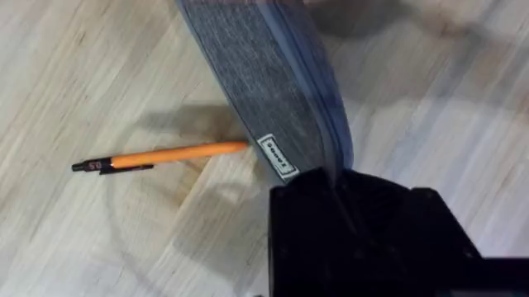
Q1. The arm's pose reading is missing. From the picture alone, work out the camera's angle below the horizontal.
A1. 85°

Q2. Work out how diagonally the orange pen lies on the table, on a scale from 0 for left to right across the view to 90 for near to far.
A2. 7°

